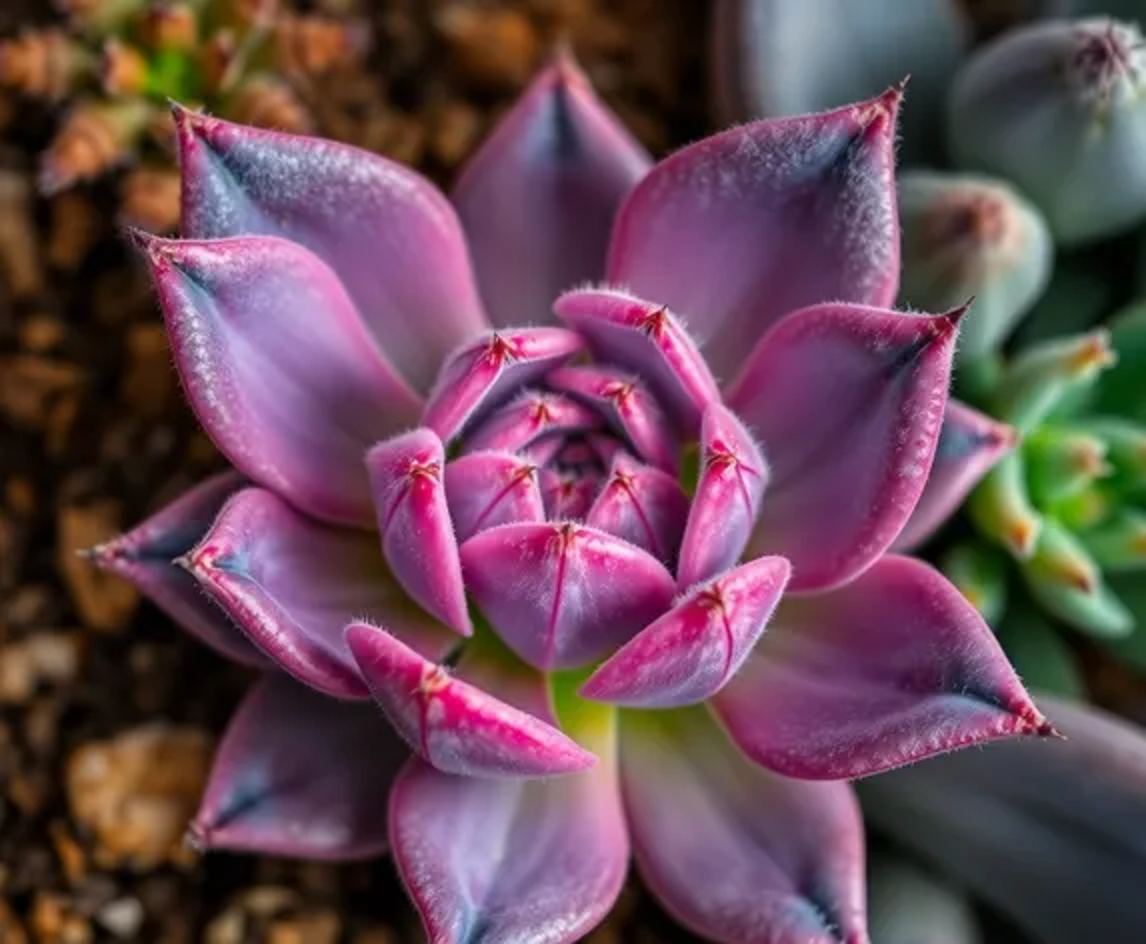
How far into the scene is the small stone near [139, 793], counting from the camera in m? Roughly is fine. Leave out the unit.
0.22

